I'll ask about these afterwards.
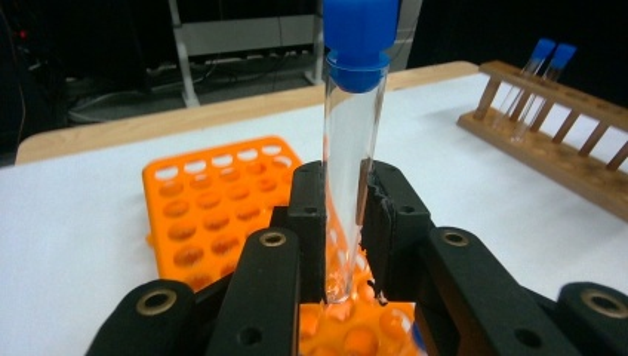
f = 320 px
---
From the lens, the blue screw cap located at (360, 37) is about 57 mm away.
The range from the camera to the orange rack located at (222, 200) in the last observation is 237 mm.
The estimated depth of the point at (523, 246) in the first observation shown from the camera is 285 mm.
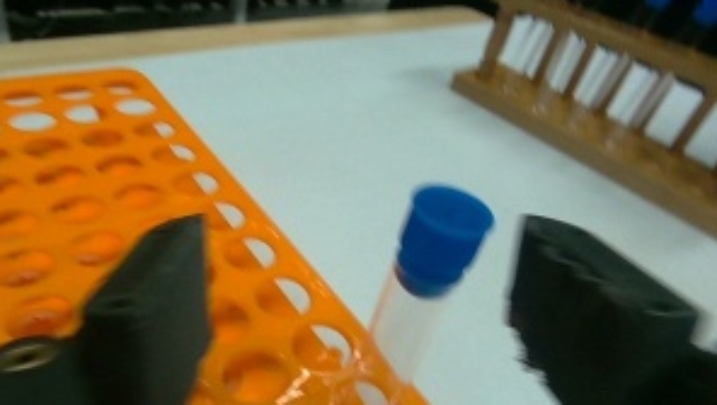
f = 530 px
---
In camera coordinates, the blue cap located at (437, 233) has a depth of 99 mm.
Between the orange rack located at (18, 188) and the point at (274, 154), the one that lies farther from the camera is the point at (274, 154).
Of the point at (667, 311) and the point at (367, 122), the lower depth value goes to the point at (667, 311).
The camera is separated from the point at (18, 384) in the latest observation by 57 mm.
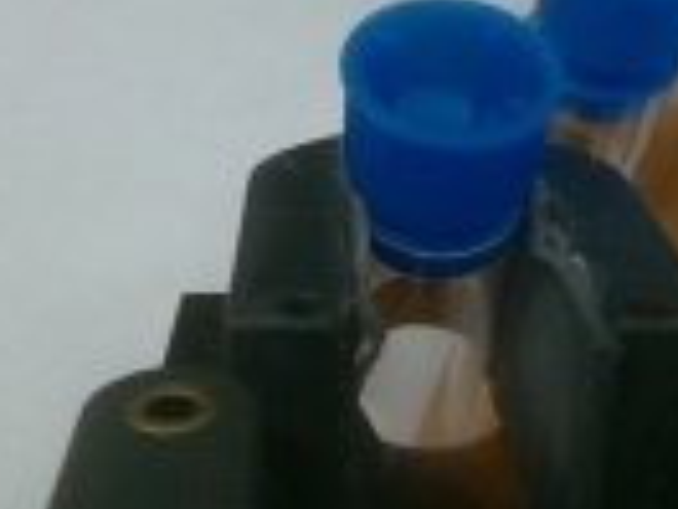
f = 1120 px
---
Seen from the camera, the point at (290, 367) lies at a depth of 74 mm.
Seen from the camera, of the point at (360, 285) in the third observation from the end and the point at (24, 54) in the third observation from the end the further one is the point at (24, 54) in the third observation from the end.
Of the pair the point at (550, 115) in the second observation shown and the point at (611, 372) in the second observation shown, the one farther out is the point at (550, 115) in the second observation shown.
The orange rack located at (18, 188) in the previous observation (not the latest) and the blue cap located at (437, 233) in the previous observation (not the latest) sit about 164 mm from each other.
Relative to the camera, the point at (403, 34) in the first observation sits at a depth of 2720 mm.
